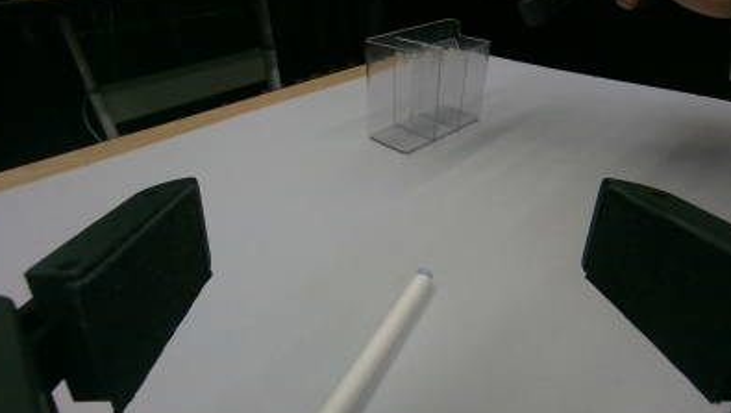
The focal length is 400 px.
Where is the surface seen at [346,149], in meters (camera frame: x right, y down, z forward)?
(-0.020, -0.061, 0.431)

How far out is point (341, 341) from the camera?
0.745ft

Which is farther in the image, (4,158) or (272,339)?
(4,158)

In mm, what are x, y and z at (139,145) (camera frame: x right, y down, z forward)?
(-278, -75, 493)

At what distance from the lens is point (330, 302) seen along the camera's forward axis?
0.252 metres

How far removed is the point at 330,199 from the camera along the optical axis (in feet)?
1.147

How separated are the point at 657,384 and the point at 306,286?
201 mm

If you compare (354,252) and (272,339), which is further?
(354,252)

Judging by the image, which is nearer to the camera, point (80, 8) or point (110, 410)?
point (110, 410)

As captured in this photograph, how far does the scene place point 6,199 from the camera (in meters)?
0.372

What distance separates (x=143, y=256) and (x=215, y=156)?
38.7 cm

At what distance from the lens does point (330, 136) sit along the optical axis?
460mm

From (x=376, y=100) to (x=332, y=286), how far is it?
21.7 centimetres

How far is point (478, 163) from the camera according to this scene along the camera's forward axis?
391mm

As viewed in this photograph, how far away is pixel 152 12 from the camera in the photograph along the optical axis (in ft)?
5.853

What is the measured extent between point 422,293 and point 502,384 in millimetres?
66

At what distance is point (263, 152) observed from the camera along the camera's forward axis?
431 millimetres

